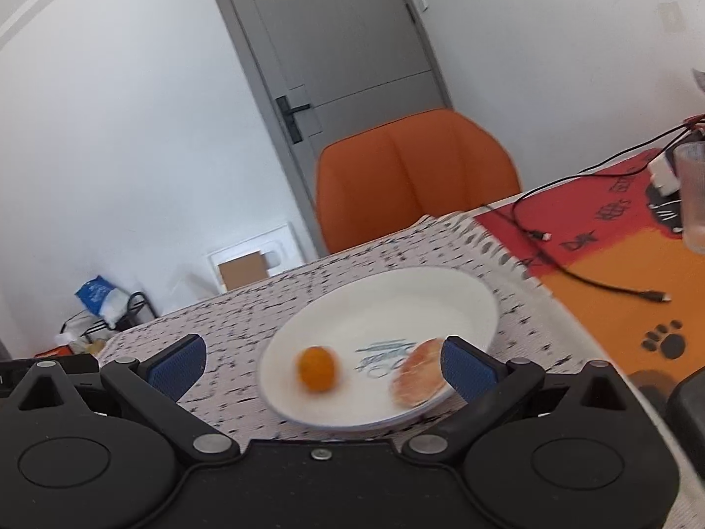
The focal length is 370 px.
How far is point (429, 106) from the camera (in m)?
1.637
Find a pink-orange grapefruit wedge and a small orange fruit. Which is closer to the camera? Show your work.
Pink-orange grapefruit wedge: pixel (419, 380), depth ~ 24.5 cm
Small orange fruit: pixel (317, 368), depth ~ 28.9 cm
Comparison: 24.5 < 28.9
Answer: pink-orange grapefruit wedge
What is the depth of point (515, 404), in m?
0.067
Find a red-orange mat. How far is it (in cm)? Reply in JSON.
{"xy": [617, 269], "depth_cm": 27.8}
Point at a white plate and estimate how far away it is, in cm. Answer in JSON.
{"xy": [410, 299], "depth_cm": 35.2}
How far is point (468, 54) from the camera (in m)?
1.228
